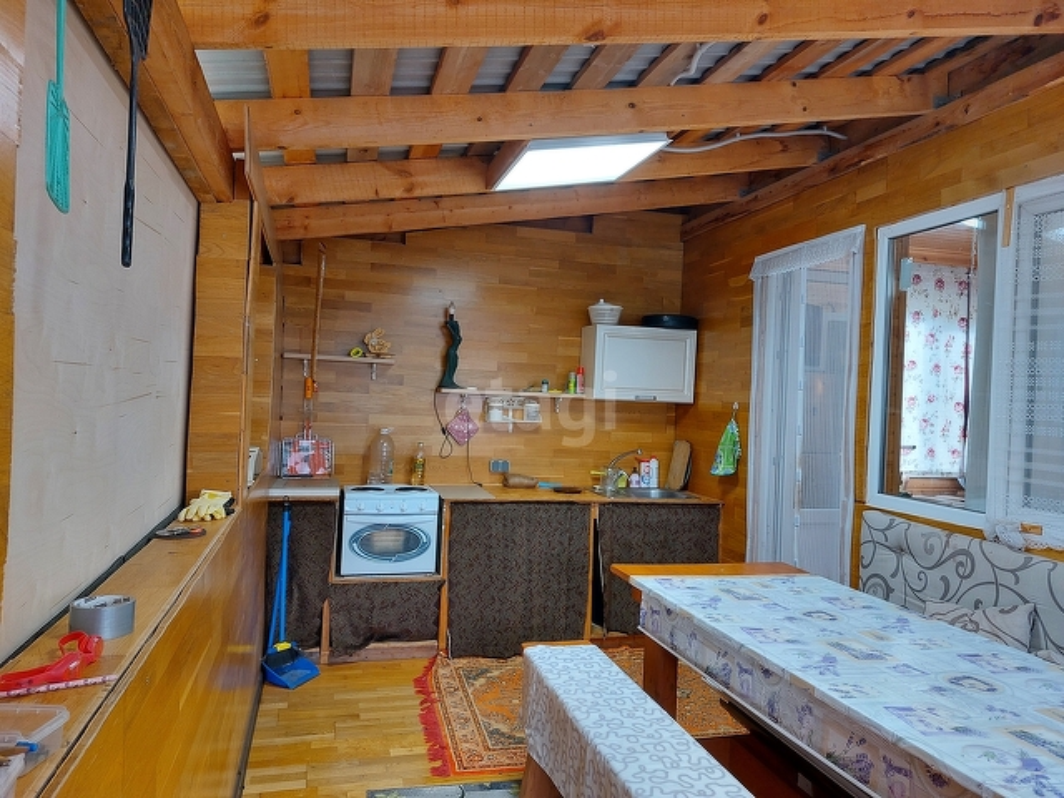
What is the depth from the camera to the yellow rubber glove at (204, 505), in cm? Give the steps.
Edge pixels: (178, 514), (227, 514)
Real span across the view: about 14.1 cm
Span in the image = 227 - 178 = 49 px
Focal length: about 740 px
Depth = focal length * real span / span in the image = 740 * 14.1 / 49 = 212.9 cm
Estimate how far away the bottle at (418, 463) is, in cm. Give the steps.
Edge pixels: (420, 441), (417, 485)
Real span across the view: about 27.6 cm
Span in the image = sqrt((420 - 417)^2 + (485 - 441)^2) = 44 px
Depth = focal length * real span / span in the image = 740 * 27.6 / 44 = 464.2 cm
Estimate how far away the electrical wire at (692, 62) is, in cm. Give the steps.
Edge pixels: (668, 85), (714, 42)
Real span across the view: about 22.5 cm
Span in the image = sqrt((714 - 668)^2 + (85 - 42)^2) = 63 px
Depth = focal length * real span / span in the image = 740 * 22.5 / 63 = 264.3 cm
